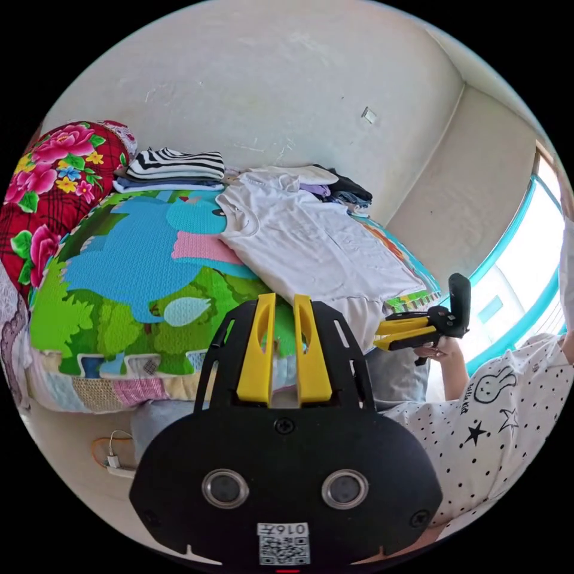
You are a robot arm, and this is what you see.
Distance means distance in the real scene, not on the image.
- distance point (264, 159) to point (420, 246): 1670 mm
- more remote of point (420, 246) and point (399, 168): point (420, 246)
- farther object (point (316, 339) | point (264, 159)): point (264, 159)
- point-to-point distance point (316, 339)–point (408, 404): 497 mm
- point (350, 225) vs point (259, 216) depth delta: 258 mm
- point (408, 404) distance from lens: 335 mm
